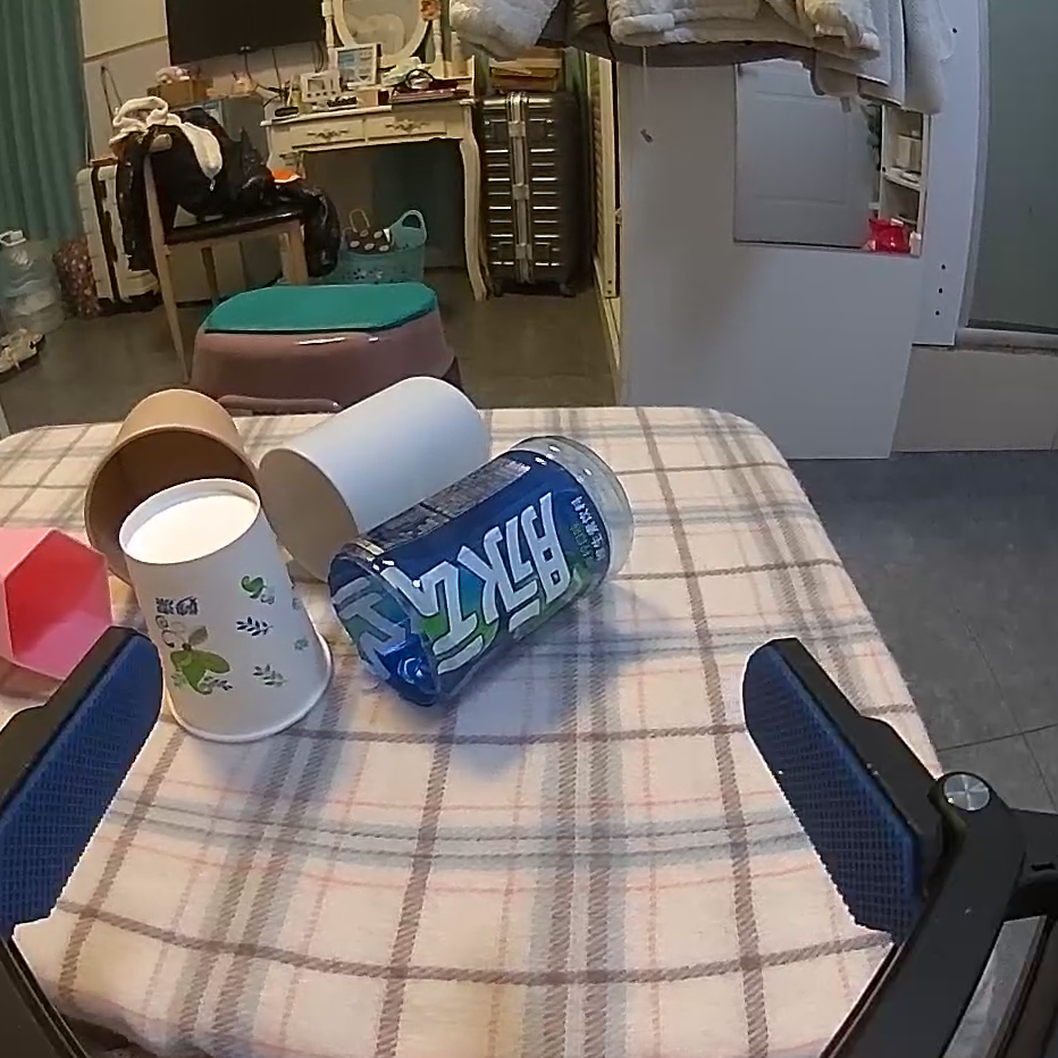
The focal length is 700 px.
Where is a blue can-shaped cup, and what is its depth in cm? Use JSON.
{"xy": [485, 581], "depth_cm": 23.5}
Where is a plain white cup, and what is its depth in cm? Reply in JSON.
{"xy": [371, 454], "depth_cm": 30.4}
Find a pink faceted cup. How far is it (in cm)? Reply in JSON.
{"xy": [21, 592], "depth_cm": 24.3}
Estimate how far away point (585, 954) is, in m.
0.156
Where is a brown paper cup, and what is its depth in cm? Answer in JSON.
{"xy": [168, 454], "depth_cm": 33.9}
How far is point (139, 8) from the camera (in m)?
2.435
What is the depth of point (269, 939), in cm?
16.4
